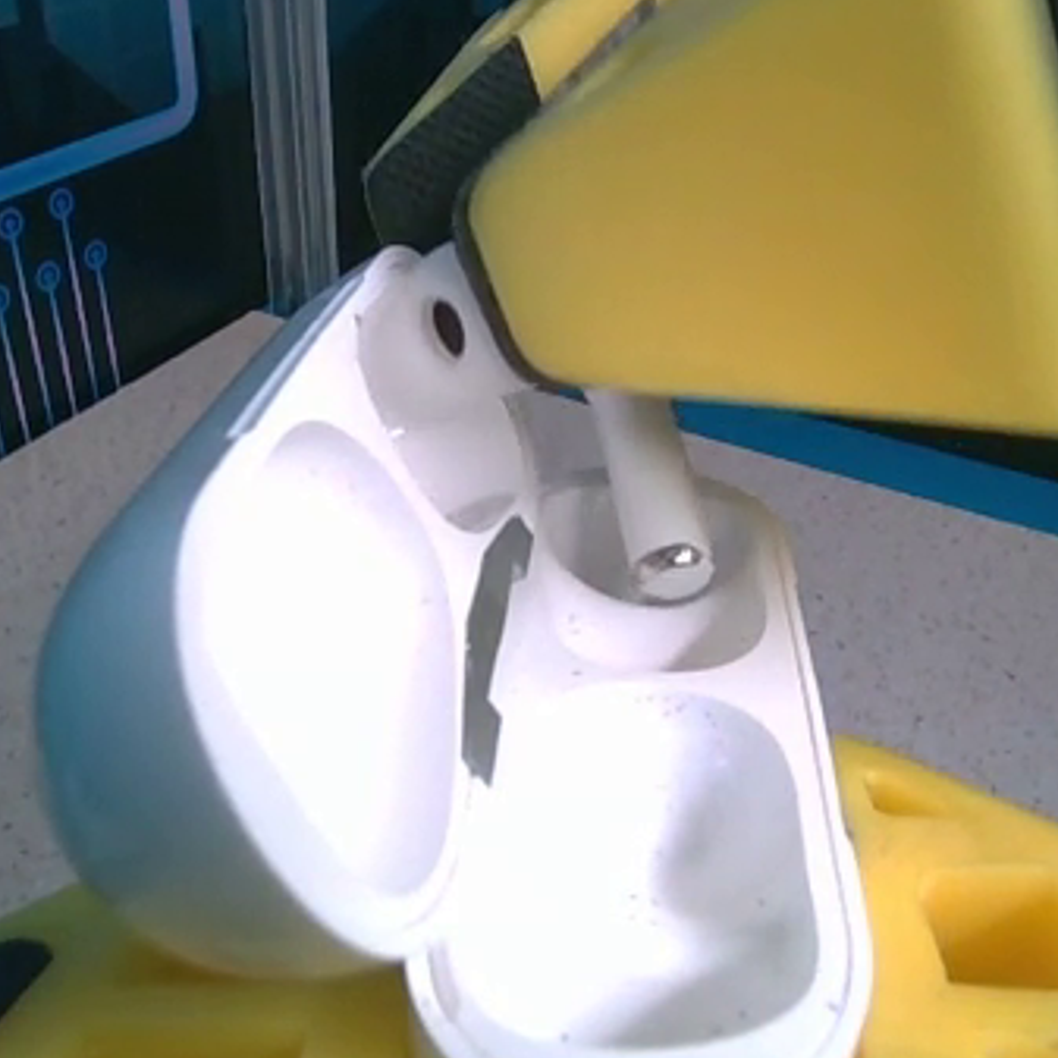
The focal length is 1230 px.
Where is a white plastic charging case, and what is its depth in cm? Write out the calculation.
Pixel: (346, 745)
Edge pixels: (157, 477), (856, 1050)
Apparent size = √((856 - 157)² + (1050 - 477)²) = 904 px
Physical size ≈ 4.0 cm
Distance from the camera = focal length × physical size / apparent size = 1230 × 4.0 / 904 = 5.4 cm
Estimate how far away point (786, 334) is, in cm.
7.3
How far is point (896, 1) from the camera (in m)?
0.064
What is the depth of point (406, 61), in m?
0.804
